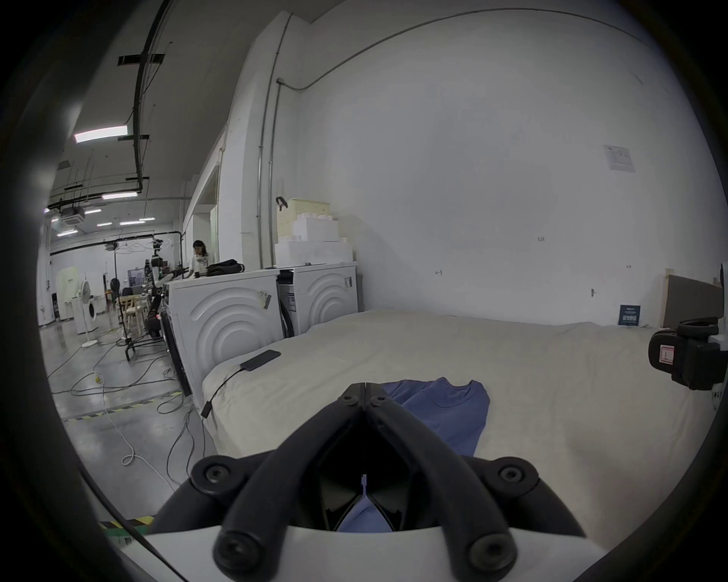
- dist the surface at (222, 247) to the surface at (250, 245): 2 ft
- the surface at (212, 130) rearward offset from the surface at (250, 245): 4 ft
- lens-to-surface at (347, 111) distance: 5 ft
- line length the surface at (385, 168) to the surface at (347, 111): 3 ft
